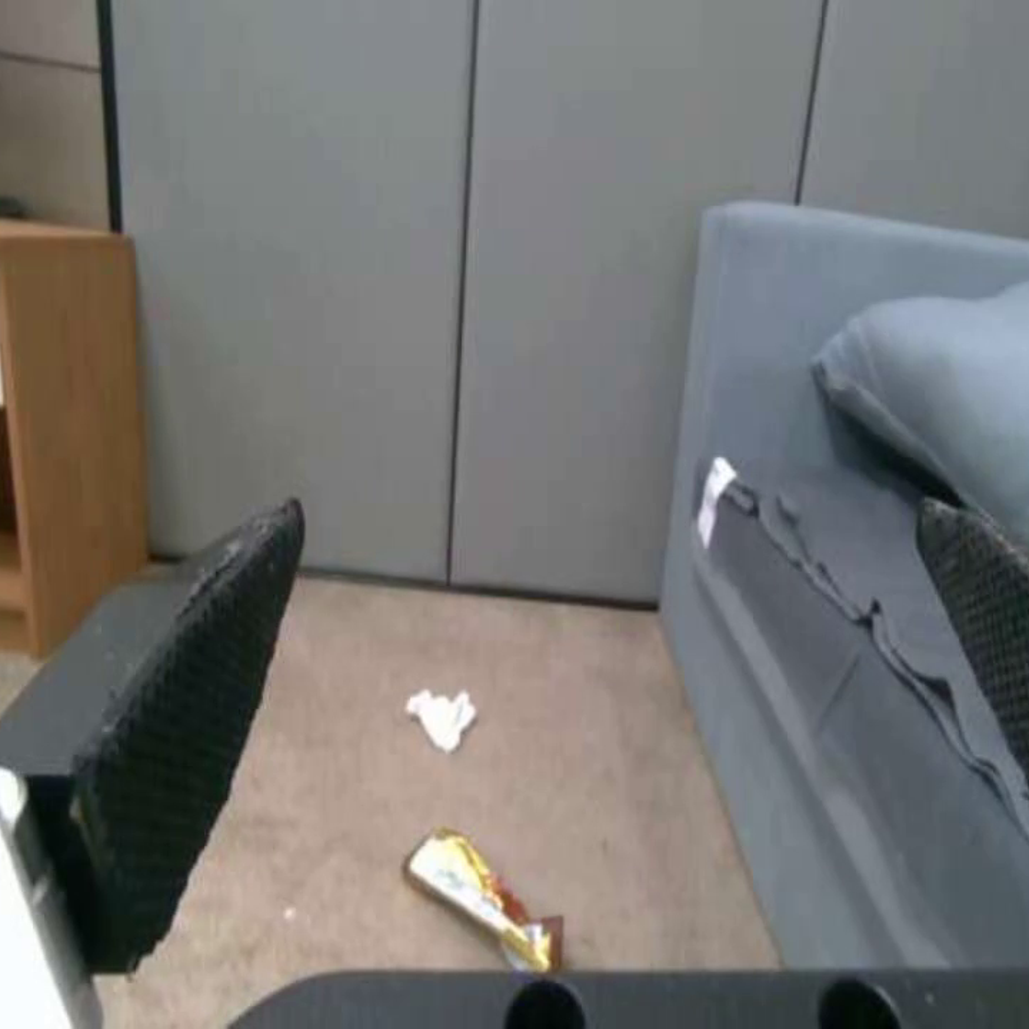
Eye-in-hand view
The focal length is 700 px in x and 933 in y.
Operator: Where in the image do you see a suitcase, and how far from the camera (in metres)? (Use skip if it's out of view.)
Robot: skip
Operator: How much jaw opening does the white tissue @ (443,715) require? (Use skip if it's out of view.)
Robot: Measured across, the white tissue @ (443,715) comes to 0.087 metres.
